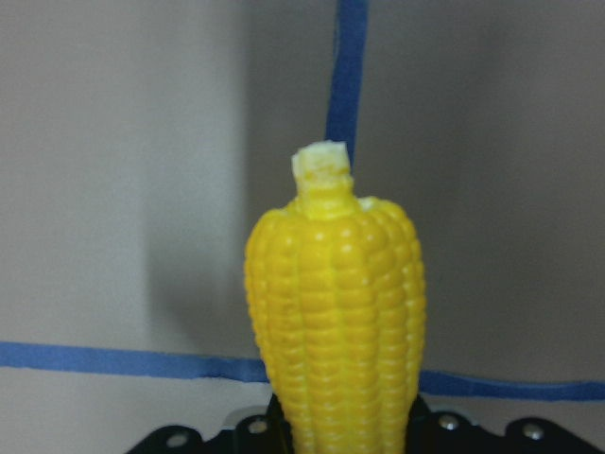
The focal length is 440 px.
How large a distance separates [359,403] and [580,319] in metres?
0.113

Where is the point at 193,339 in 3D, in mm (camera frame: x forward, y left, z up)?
(176, 46, -45)

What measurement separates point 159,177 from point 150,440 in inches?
3.49

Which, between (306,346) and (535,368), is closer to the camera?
(306,346)

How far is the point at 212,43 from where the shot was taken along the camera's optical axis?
5.85 inches

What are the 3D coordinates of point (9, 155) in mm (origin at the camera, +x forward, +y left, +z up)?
(157, 107, 25)

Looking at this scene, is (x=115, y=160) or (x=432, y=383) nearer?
(x=115, y=160)

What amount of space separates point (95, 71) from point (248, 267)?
0.090 meters

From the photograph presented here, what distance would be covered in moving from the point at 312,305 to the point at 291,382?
0.024m

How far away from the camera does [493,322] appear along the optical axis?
0.579 ft

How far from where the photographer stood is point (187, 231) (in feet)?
0.540

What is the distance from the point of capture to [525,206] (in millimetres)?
165

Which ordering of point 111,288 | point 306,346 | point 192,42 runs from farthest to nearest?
point 111,288 > point 192,42 > point 306,346

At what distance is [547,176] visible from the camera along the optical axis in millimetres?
162

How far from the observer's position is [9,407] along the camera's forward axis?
18.2 cm

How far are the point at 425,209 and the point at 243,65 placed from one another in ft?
0.272

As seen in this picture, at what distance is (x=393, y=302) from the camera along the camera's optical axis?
0.114m

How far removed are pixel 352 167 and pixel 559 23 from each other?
0.085 m

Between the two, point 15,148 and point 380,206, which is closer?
point 380,206

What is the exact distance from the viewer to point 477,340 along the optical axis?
178mm

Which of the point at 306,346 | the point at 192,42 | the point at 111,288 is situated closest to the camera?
the point at 306,346

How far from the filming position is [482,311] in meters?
0.175

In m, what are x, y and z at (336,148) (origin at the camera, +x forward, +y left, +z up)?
(0.115, -0.007, 0.020)
